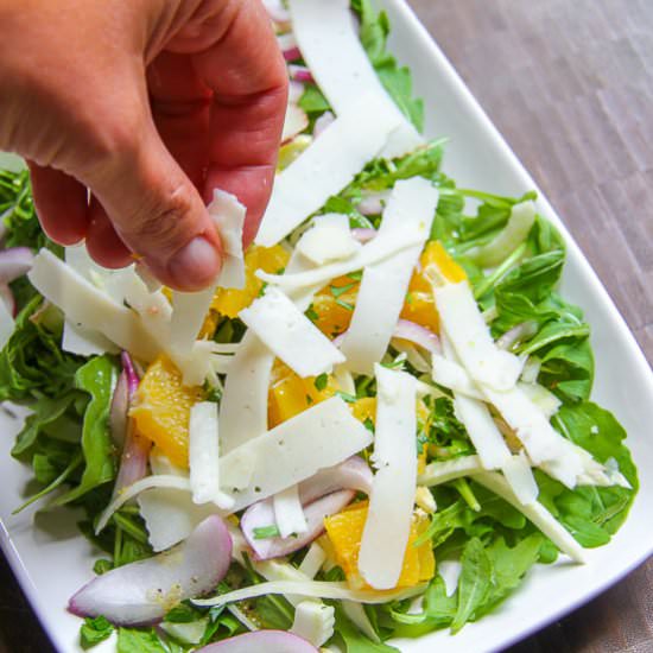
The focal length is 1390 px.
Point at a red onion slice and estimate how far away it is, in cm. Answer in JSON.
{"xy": [159, 578], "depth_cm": 46.8}
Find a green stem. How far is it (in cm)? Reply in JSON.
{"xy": [52, 483], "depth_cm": 47.8}
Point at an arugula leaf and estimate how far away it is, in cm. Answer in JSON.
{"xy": [95, 425], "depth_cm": 47.9}
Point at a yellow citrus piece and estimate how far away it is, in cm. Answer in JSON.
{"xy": [165, 409], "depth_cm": 47.4}
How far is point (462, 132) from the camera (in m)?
0.556
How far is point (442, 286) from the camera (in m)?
0.503
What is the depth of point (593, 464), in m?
0.491
